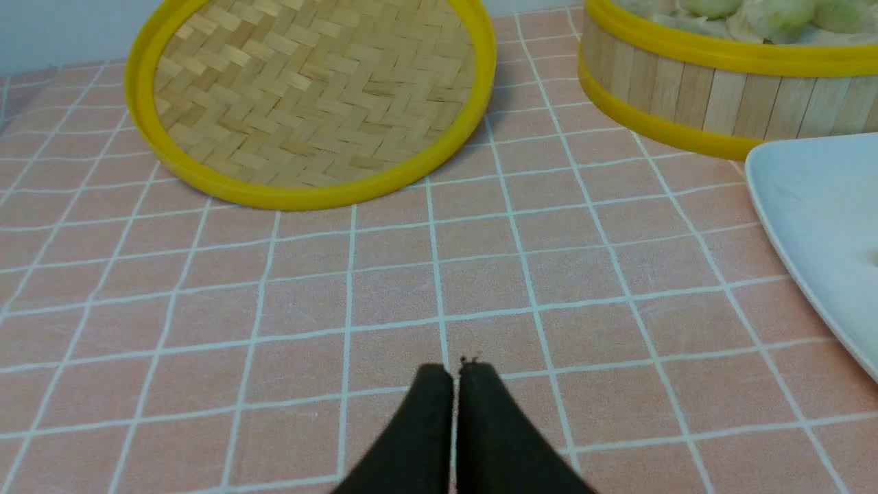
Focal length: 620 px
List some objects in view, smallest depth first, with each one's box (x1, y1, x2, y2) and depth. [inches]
- white plate: [746, 133, 878, 381]; 13.6 in
- yellow bamboo basket: [579, 0, 878, 160]; 15.2 in
- yellow woven bamboo lid: [128, 0, 496, 209]; 17.9 in

